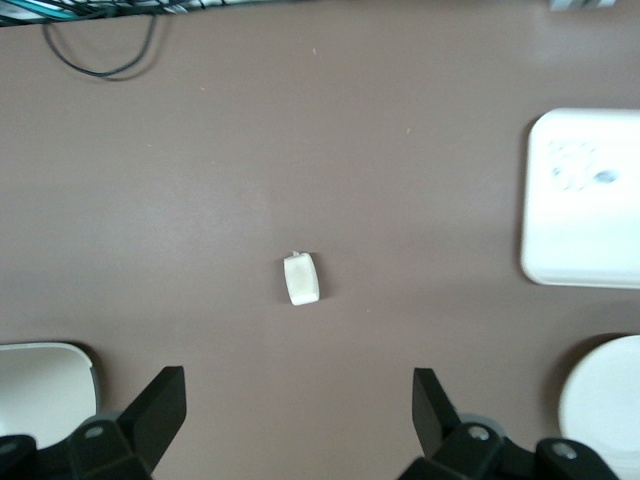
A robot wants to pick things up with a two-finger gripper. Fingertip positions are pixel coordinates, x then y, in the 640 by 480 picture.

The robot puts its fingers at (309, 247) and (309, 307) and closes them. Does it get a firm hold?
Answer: Yes

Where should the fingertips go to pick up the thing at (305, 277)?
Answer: [[279, 282], [324, 273]]

